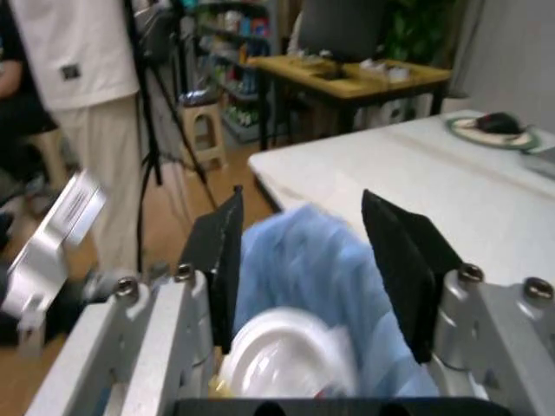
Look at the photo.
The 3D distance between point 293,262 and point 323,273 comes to 3 cm.
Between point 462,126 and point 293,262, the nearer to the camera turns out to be point 293,262.
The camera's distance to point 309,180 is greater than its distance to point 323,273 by 38 cm.
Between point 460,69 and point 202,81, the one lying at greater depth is point 202,81.
